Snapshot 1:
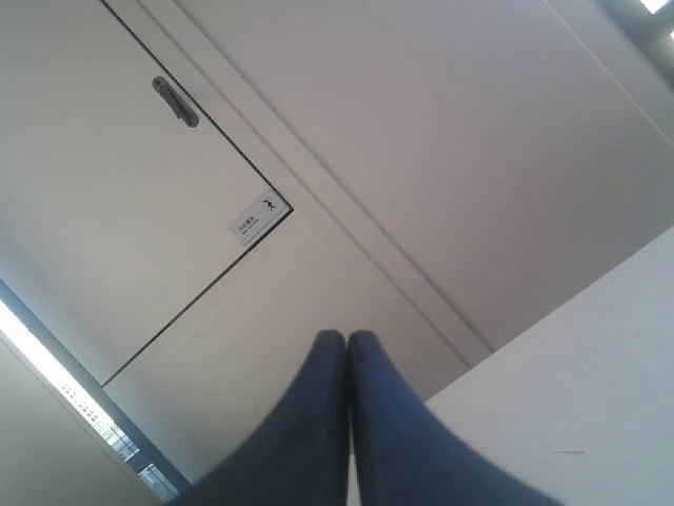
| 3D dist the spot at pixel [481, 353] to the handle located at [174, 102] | 87.0 cm |
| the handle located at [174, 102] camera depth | 111.6 cm |
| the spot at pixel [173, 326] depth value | 125.6 cm |
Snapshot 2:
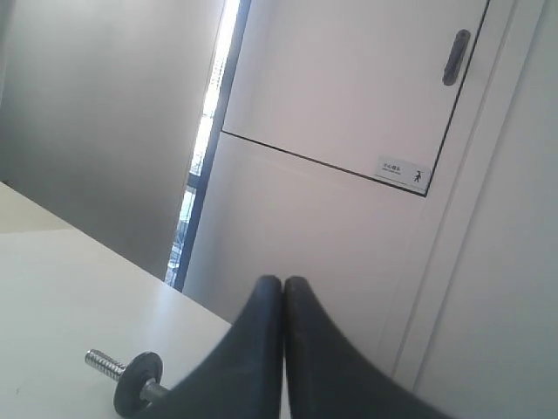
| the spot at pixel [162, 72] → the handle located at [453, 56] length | 97.3 cm |
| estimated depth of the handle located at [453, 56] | 103.9 cm |
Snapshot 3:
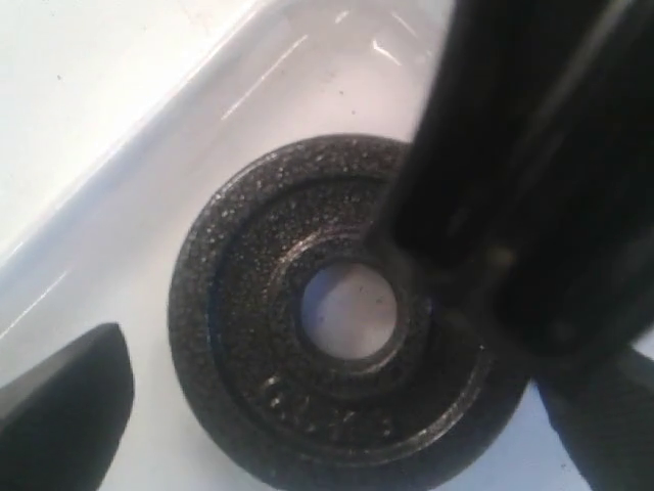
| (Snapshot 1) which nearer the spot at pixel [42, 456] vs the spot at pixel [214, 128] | The spot at pixel [214, 128] |
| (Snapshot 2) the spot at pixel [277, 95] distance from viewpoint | 129.8 cm |
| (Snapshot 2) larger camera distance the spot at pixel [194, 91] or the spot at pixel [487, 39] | The spot at pixel [194, 91] |
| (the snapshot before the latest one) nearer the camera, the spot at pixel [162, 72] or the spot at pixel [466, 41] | The spot at pixel [466, 41] |
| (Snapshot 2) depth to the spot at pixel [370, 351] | 122.1 cm |
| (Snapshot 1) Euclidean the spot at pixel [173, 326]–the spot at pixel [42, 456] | 48.1 cm |
